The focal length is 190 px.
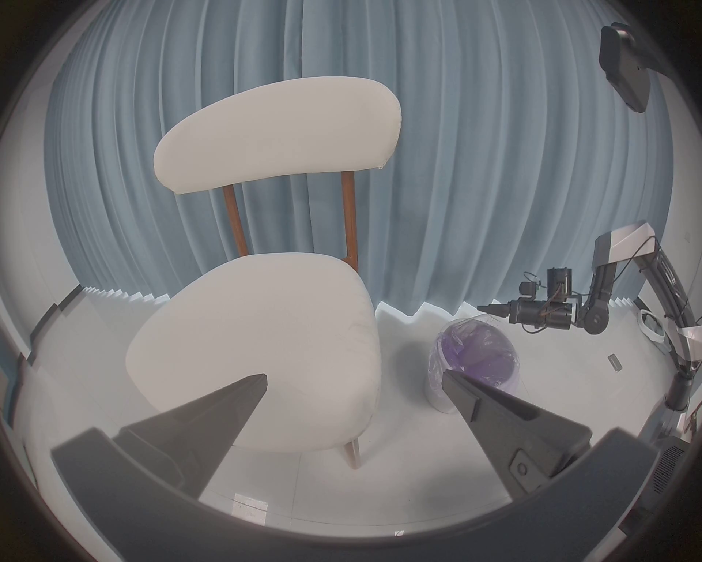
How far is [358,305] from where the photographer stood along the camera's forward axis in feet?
0.982

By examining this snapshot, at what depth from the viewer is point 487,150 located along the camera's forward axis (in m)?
0.432

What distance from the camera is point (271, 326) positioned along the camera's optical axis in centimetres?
25.4

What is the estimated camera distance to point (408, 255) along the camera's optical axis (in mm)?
698

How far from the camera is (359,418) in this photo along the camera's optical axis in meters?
0.173

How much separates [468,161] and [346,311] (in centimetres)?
61.8

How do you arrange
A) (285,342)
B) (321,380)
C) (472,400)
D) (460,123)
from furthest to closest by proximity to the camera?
(460,123) > (285,342) > (321,380) > (472,400)

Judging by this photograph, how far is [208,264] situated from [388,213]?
80.8 cm

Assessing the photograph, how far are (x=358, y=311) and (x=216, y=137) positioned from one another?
0.422m

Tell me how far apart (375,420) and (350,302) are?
0.442 metres

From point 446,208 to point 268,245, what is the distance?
2.225 feet

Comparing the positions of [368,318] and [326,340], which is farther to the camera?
[368,318]

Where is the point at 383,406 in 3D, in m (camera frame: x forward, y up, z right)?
(0.530, -0.395, 0.103)

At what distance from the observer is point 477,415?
6.0 cm

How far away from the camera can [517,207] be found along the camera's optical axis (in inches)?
20.31

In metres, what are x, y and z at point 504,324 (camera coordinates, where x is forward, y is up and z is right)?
(0.785, -0.217, 0.782)

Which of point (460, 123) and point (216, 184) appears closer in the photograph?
point (216, 184)

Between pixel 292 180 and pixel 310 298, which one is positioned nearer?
pixel 310 298

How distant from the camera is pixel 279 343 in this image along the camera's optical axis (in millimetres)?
232

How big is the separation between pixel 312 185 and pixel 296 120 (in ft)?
0.835

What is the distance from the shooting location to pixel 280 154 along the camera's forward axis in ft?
1.014

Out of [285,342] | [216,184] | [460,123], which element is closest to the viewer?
[285,342]

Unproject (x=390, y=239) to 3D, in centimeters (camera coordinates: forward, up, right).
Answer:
(71.8, 16.5, 15.5)
